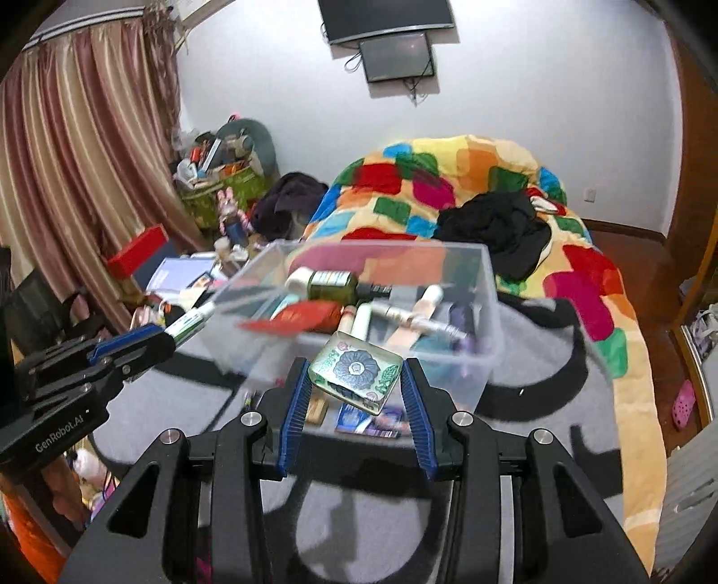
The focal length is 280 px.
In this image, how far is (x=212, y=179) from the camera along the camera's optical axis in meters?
1.547

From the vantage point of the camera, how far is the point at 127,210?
4.161 feet

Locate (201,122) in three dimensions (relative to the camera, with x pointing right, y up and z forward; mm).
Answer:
(-1216, 1406, 1648)

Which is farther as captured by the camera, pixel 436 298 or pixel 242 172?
pixel 242 172

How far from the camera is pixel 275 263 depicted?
0.346 m

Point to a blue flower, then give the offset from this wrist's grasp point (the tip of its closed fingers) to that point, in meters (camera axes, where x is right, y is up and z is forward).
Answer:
(355, 371), offset (0.000, 0.005, -0.014)

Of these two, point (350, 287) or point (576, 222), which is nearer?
point (350, 287)

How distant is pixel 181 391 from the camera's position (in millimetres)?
251

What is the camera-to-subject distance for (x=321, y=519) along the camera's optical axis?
14.1 cm

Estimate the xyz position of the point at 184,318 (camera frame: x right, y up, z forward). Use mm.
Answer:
(-113, -14, 162)

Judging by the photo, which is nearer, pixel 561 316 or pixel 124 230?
pixel 561 316

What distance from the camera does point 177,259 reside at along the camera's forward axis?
0.890 metres

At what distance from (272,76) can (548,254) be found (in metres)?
1.892

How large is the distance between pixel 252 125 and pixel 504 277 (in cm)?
185.6

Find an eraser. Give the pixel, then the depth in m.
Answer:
[317,409], 0.211 m

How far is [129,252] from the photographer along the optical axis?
84.0 centimetres

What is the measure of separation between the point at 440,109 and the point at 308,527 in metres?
1.803

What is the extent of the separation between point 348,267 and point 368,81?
152.1 centimetres

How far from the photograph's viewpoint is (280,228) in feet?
3.464
